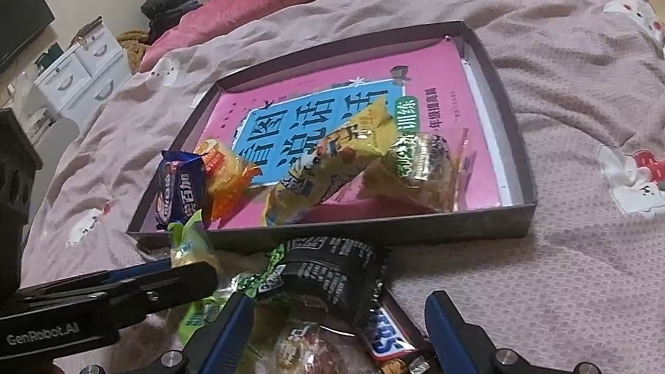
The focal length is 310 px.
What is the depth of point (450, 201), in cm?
15.5
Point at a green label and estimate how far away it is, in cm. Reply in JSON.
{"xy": [406, 107], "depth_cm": 23.0}
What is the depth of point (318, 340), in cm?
12.8
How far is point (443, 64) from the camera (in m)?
0.24
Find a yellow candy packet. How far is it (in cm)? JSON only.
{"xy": [345, 152], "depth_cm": 14.3}
